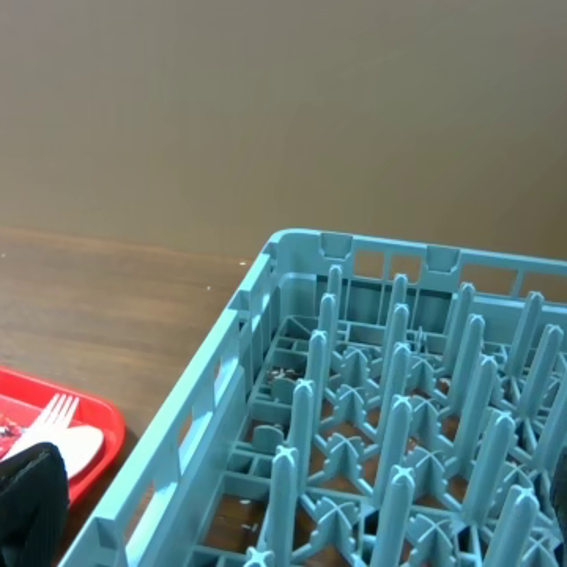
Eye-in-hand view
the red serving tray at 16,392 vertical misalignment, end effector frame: 160mm down
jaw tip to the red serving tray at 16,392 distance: 359mm
